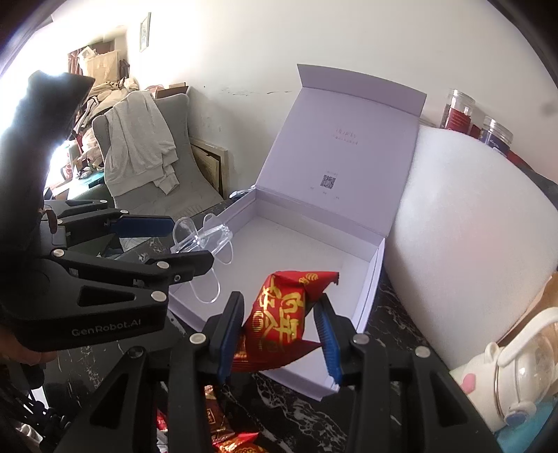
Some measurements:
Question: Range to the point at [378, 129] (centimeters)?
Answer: 28.2cm

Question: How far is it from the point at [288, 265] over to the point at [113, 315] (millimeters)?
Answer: 253mm

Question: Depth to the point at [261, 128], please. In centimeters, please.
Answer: 66.1cm

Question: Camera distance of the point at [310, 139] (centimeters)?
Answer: 31.8cm

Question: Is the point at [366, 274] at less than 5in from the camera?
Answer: no

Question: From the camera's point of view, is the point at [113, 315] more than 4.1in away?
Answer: no

